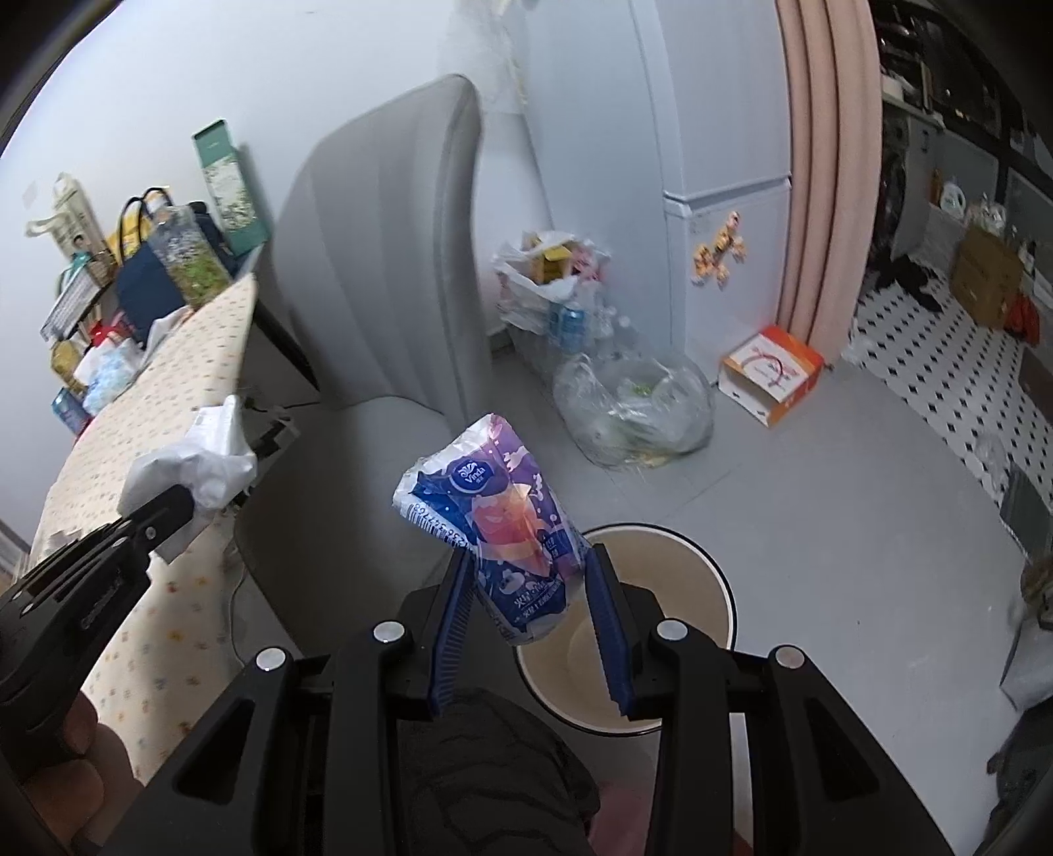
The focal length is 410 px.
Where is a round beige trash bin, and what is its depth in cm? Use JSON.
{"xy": [630, 545], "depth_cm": 47.3}
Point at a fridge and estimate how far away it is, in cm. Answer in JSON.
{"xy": [659, 137], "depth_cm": 54.2}
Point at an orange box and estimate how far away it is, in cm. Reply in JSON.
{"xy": [769, 373], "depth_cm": 92.3}
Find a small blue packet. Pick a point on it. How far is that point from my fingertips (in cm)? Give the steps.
Where the fingertips would meet: at (529, 562), depth ≈ 12.9 cm
Small blue packet: at (480, 494), depth ≈ 12.7 cm
Ahead = object depth − fingertip depth = 12.7 − 12.9 = -0.2 cm
Right of the fingertips ≈ -1.5 cm
Down from the fingertips ≈ -2.3 cm
Straight-line distance = √(ahead² + right² + down²) = √((-0.2)² + (-1.5)² + (-2.3)²) = 2.8 cm
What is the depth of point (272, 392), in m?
1.05
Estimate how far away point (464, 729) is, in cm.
27.4
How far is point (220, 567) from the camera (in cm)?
20.7
